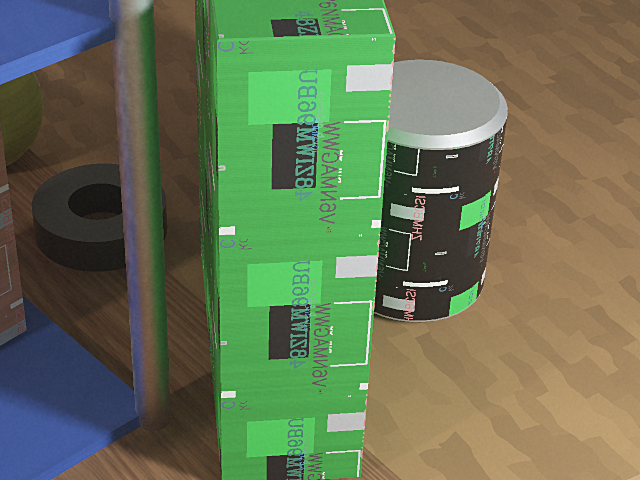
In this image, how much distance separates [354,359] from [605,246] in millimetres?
231

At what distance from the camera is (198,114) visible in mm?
654

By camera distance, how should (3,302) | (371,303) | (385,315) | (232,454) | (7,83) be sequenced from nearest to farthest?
(371,303)
(232,454)
(3,302)
(385,315)
(7,83)

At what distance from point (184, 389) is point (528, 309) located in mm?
178

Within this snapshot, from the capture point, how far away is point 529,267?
2.338 feet

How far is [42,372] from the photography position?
62.7 centimetres

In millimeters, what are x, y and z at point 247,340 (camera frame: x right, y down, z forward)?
(-28, 39, 536)

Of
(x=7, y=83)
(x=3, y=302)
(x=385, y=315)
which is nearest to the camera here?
(x=3, y=302)

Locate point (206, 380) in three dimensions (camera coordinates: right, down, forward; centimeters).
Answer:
(-5.3, 6.5, 63.7)

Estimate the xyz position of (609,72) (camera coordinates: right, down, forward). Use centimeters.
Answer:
(18.4, -10.6, 87.3)

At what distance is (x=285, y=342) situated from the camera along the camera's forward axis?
1.768 feet

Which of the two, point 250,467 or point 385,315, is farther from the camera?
point 385,315

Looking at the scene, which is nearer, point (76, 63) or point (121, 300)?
point (121, 300)

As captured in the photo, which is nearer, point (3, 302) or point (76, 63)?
point (3, 302)

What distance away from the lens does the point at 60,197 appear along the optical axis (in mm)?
714

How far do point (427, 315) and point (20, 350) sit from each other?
0.194 metres

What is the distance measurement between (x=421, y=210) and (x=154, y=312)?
13.6 centimetres

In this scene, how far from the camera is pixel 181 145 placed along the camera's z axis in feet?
2.593

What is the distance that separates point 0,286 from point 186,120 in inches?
8.68

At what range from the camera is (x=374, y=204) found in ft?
1.649

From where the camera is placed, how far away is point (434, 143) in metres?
0.607

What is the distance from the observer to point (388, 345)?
66.1cm

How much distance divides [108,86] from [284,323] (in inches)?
13.77
